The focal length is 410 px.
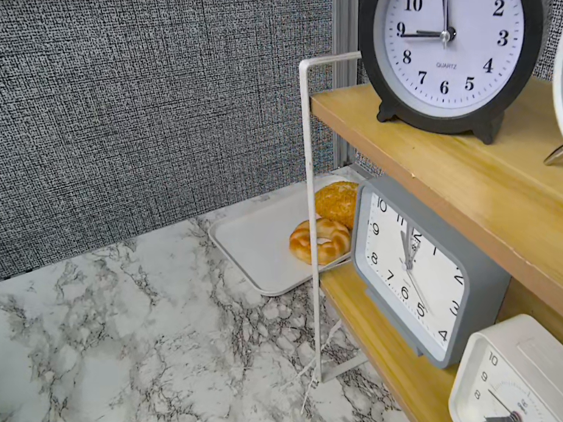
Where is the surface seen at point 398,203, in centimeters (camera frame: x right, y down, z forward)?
(9.9, -0.6, 32.8)

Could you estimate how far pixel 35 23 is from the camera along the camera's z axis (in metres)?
0.679

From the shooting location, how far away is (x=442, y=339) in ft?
1.002

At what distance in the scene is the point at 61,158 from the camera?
77.4 cm

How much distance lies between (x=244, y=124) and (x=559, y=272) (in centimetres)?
78.5

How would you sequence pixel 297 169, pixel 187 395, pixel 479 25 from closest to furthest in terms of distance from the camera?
pixel 479 25 < pixel 187 395 < pixel 297 169

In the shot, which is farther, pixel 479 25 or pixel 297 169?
pixel 297 169

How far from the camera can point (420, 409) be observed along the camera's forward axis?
0.293 metres

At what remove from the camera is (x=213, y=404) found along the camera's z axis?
50.6 centimetres

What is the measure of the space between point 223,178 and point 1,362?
1.551 feet

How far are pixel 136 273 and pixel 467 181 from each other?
62.5 centimetres

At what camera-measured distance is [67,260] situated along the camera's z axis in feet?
2.544

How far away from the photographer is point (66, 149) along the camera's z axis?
2.535 feet

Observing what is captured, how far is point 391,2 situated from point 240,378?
1.444 ft

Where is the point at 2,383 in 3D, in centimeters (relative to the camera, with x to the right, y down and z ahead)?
(-33.9, 20.4, 57.7)

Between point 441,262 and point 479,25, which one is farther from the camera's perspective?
point 441,262

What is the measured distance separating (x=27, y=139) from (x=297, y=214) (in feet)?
1.466

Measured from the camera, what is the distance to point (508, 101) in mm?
221

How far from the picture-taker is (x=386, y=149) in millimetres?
245

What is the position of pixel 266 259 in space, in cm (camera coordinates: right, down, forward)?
(-1.9, 7.8, 71.2)

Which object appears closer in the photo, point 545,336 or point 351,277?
point 545,336

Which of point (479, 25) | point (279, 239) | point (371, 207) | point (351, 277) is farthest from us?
point (279, 239)

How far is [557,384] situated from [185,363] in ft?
1.527
